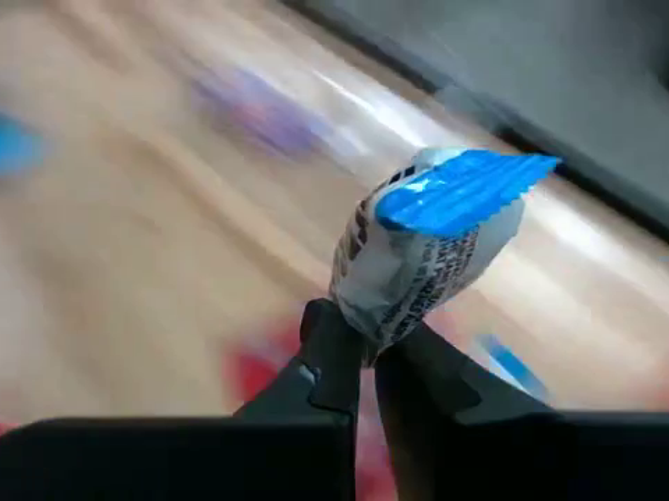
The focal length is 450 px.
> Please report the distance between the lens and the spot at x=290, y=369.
70 millimetres.
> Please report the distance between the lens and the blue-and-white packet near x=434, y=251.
70 millimetres.
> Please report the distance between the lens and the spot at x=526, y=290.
309 millimetres.
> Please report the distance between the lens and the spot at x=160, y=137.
362 millimetres.
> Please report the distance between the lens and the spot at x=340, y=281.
85 millimetres.
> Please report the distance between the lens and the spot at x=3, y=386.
249 millimetres.
